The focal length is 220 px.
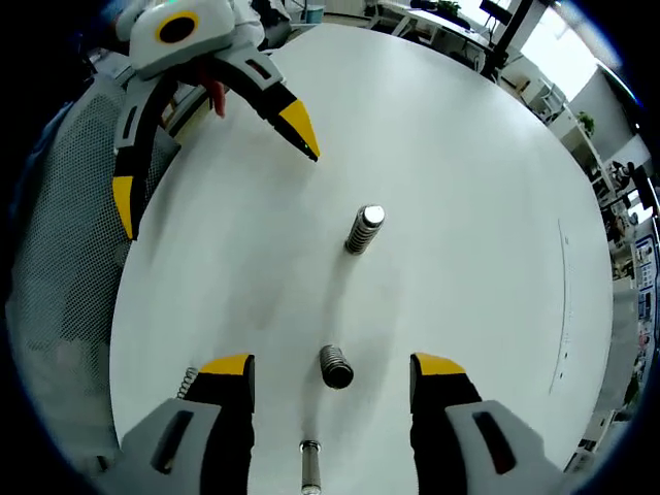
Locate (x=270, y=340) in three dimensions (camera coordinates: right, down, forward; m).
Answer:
(-0.047, 0.064, 0.148)

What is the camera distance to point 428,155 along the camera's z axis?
0.686ft

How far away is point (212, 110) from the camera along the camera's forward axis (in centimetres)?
20.3

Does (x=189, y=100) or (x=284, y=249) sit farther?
(x=189, y=100)

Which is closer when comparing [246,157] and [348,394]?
[348,394]

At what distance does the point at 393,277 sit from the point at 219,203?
163 mm

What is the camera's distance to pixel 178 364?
0.432 feet

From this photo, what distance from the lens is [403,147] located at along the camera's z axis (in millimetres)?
207

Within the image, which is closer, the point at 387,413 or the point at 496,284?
the point at 387,413

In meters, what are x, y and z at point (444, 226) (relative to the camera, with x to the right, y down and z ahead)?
(0.106, -0.028, 0.187)

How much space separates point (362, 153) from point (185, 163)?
7.47 inches

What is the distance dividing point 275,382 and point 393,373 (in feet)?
0.300

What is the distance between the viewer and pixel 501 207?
0.673 ft

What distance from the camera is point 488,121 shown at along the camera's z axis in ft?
0.846

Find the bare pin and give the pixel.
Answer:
(310, 467)

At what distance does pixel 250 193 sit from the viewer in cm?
17.6

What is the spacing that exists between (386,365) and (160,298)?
199 mm

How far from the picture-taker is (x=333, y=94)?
0.222 m
